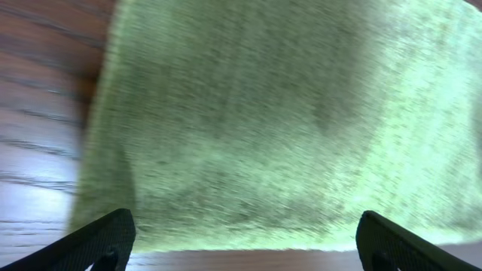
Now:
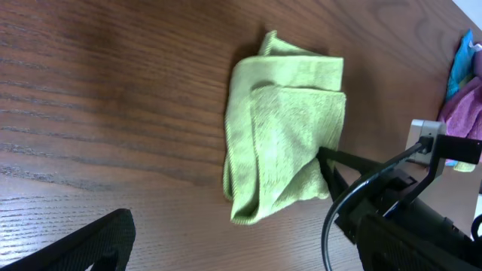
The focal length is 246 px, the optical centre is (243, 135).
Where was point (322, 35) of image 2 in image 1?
out of view
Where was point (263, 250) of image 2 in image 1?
out of view
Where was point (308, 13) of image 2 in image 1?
out of view
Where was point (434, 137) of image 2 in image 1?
out of view
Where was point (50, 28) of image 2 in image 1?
out of view
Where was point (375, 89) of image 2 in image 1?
out of view
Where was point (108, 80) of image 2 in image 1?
out of view
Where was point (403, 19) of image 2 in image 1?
out of view
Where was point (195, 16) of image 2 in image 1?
out of view
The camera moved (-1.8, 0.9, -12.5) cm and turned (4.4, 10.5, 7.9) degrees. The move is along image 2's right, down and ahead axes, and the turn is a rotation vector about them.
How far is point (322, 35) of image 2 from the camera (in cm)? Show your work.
In image 1: out of view, so can't triangulate
Depth by eye: about 29.4 cm
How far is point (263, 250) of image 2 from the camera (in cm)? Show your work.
In image 1: out of view, so can't triangulate
Depth by eye: about 28.6 cm
